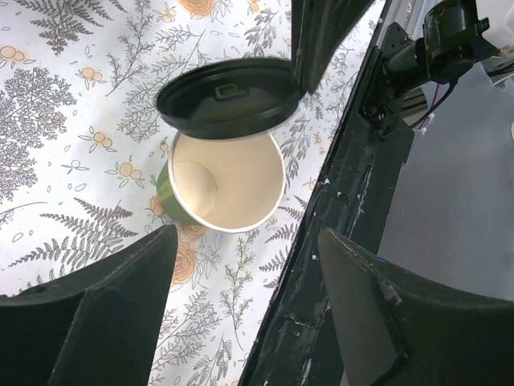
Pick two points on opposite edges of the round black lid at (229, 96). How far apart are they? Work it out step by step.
Physical size: about 4.0 cm
Edges: (222, 62), (237, 136)
Size in the image = sqrt((237 - 222)^2 + (136 - 62)^2) = 76 px
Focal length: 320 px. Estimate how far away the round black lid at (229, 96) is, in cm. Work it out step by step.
Depth = focal length * physical size / size in the image = 320 * 4.0 / 76 = 16.8 cm
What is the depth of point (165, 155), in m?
0.311
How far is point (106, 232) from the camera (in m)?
0.276
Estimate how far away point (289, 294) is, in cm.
36.1
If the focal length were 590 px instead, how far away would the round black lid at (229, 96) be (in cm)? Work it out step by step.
Depth = focal length * physical size / size in the image = 590 * 4.0 / 76 = 31.1 cm
